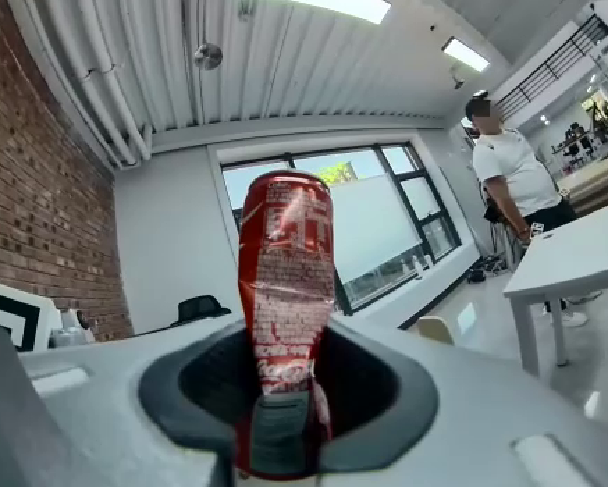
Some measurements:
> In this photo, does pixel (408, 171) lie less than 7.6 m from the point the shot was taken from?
yes
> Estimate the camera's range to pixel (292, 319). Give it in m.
Looks like 0.095 m.
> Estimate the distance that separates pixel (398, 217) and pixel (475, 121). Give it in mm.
Somewhere around 2126 mm.
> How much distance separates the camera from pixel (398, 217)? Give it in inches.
About 121.2 in.
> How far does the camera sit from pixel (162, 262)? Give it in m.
It's roughly 1.663 m from the lens.
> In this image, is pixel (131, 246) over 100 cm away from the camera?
yes
